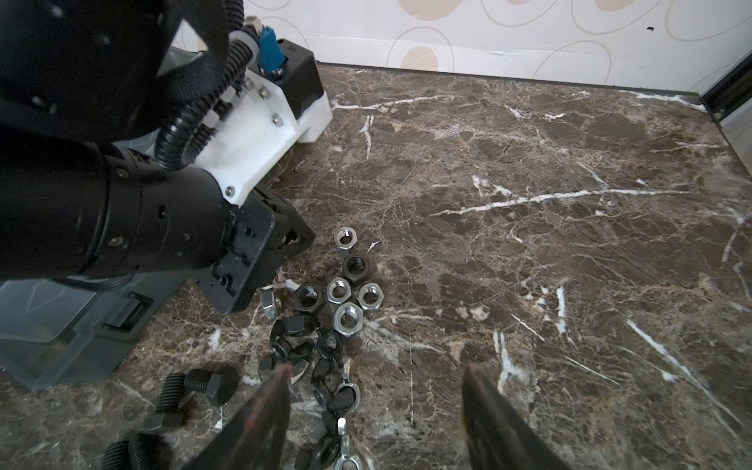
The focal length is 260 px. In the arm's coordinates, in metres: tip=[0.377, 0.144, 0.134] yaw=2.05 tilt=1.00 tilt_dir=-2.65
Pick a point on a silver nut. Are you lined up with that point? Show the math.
Silver nut: at (369, 294)
Spot straight below the gripper: (379, 393)
Offset right in the picture ~ -0.009 m
Offset up in the picture ~ 0.070 m
Picture right, in the arm's axes = (cos(yaw), sin(yaw)) = (cos(2.05), sin(2.05)) = (-0.461, 0.887)
Picture up, in the arm's axes = (-sin(yaw), cos(yaw)) = (-0.887, -0.461)
Move = offset right * picture right + offset up * picture up = -0.009 * (-0.461, 0.887) + 0.070 * (-0.887, -0.461) = (-0.058, -0.040) m
New position = tip + move = (0.377, 0.144) + (-0.058, -0.040) = (0.319, 0.104) m
Distance to move = sqrt((-0.058)**2 + (-0.040)**2) = 0.070 m
Lined up (within 0.02 m)? 0.070 >= 0.02, so no
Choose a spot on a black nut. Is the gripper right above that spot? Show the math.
Black nut: at (356, 265)
Spot straight below the gripper: (379, 393)
Offset right in the picture ~ -0.021 m
Offset up in the picture ~ 0.096 m
Picture right, in the arm's axes = (cos(yaw), sin(yaw)) = (cos(2.05), sin(2.05)) = (-0.461, 0.887)
Picture up, in the arm's axes = (-sin(yaw), cos(yaw)) = (-0.887, -0.461)
Move = offset right * picture right + offset up * picture up = -0.021 * (-0.461, 0.887) + 0.096 * (-0.887, -0.461) = (-0.075, -0.063) m
New position = tip + move = (0.377, 0.144) + (-0.075, -0.063) = (0.302, 0.081) m
Distance to move = sqrt((-0.075)**2 + (-0.063)**2) = 0.098 m
Lined up (within 0.02 m)? 0.098 >= 0.02, so no
